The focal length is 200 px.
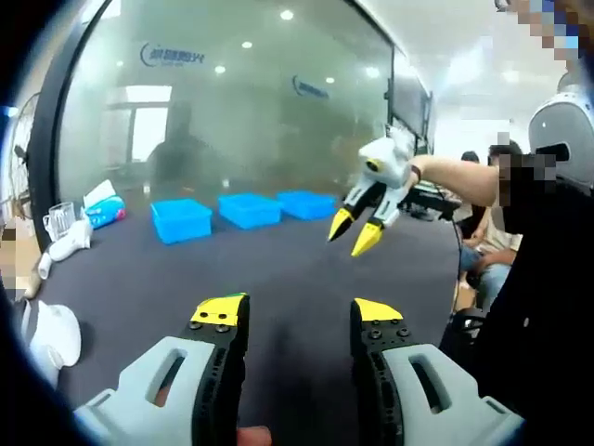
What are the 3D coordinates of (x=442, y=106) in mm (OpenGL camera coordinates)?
(1755, 1393, -1708)

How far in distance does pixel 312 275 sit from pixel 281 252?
91mm

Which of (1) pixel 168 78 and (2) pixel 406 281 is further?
(1) pixel 168 78

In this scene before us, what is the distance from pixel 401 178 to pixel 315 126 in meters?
0.714

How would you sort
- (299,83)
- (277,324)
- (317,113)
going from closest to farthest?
(277,324) → (299,83) → (317,113)

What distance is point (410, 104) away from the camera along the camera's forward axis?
0.772m

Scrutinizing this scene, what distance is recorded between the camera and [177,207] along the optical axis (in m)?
0.434

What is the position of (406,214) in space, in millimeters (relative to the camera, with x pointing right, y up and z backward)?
(454, 14, -780)

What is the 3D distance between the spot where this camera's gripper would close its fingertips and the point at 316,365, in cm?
7.8

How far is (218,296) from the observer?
0.210 metres

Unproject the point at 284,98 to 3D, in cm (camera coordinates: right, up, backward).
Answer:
(-7.6, 50.2, -71.9)

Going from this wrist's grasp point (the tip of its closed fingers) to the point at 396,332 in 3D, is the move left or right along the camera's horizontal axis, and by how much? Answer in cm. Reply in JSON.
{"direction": "right", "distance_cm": 4.4}

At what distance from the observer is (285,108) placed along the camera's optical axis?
738 mm

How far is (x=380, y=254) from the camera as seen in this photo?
37.1cm

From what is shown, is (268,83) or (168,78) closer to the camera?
(168,78)

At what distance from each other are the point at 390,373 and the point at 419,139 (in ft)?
4.095

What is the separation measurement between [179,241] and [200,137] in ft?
1.297

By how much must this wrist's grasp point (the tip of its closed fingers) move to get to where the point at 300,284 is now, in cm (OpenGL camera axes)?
(-0.1, -4.1, -13.4)

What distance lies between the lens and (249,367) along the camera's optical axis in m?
0.124

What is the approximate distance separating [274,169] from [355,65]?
879 millimetres

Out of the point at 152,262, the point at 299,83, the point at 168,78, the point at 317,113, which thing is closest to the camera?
the point at 152,262

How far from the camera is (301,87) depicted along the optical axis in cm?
75.5

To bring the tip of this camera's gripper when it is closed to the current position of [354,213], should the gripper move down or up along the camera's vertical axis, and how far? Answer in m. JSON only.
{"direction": "up", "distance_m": 0.058}

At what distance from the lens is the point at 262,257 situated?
32.4 cm

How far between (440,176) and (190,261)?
469 mm

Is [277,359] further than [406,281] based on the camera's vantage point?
No

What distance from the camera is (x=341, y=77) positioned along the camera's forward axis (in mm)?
886
